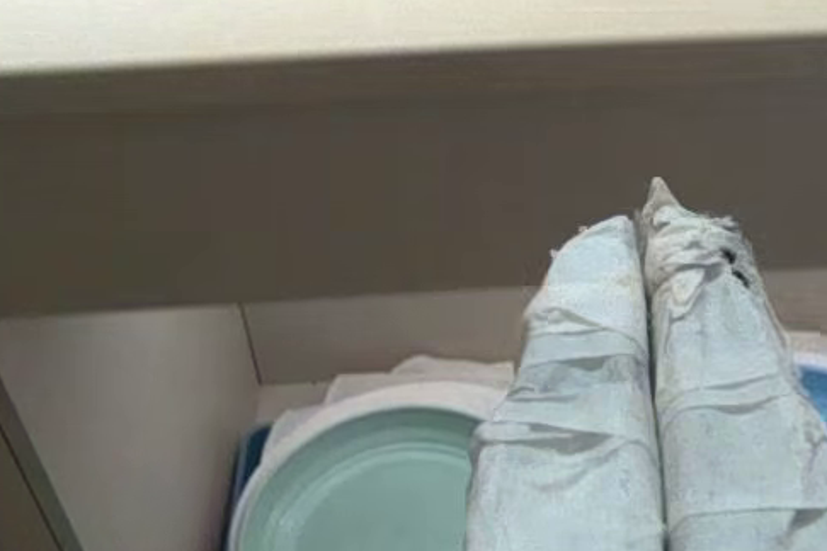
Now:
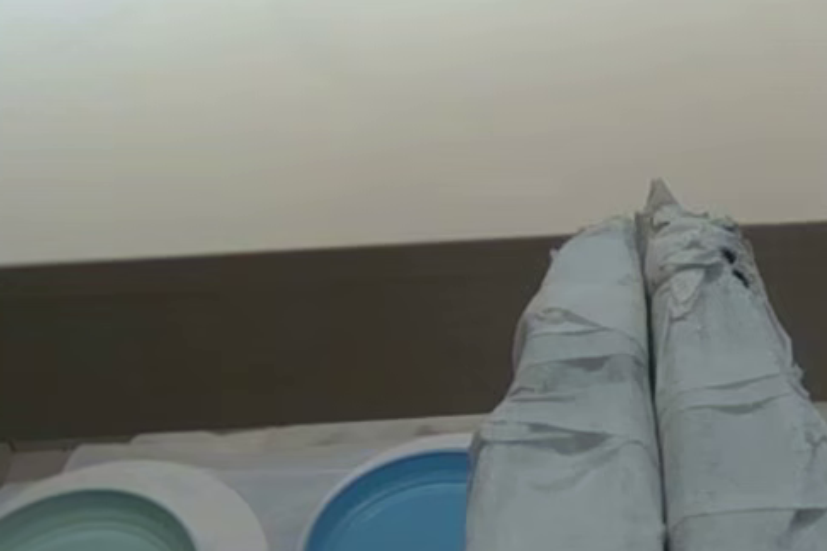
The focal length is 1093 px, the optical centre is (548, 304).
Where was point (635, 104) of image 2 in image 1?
out of view
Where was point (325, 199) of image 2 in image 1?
out of view
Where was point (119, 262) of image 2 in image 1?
out of view
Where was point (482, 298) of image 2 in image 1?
out of view
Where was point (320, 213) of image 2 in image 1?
out of view
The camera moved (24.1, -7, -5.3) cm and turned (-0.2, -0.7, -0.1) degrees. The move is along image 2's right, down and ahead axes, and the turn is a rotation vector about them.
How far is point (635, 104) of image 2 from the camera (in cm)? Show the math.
In image 1: out of view, so can't triangulate
Depth ≈ 45.3 cm
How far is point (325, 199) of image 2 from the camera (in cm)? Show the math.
In image 1: out of view, so can't triangulate
Depth ≈ 40.4 cm
